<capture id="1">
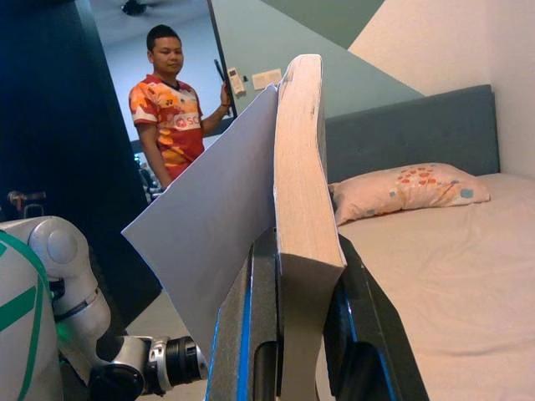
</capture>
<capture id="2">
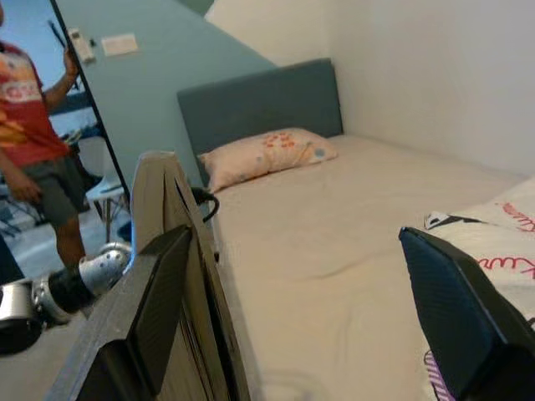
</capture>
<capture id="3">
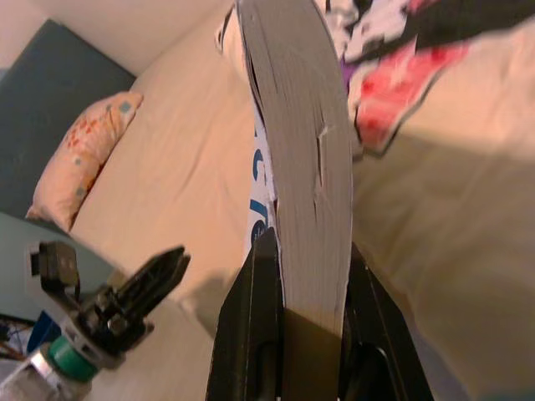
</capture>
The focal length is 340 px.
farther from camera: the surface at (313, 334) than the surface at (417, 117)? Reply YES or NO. NO
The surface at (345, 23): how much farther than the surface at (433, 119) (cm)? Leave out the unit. 12.2
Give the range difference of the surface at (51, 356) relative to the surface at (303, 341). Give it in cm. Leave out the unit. 20.1
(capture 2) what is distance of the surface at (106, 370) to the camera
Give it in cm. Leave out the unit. 6.5
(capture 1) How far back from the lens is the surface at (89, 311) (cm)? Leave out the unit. 40.6
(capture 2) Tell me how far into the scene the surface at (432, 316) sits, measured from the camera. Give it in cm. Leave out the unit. 9.2
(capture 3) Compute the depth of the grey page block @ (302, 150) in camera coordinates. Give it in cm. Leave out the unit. 6.7
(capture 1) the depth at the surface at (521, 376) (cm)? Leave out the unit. 58.4
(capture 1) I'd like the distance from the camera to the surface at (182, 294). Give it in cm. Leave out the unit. 10.0
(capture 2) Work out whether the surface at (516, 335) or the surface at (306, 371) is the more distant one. surface at (306, 371)
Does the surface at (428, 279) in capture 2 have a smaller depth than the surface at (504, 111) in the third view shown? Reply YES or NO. YES
